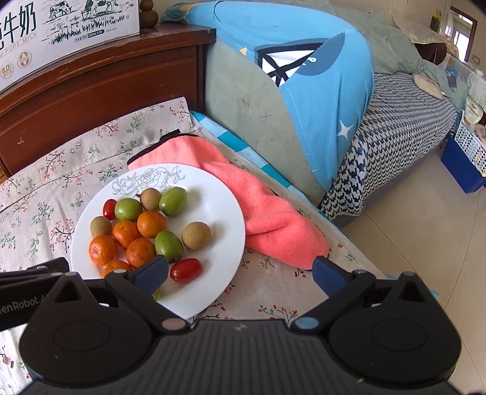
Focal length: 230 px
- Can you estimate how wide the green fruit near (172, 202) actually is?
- 0.03 metres wide.
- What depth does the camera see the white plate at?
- Somewhere near 0.26 metres.
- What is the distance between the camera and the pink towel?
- About 0.23 metres from the camera.
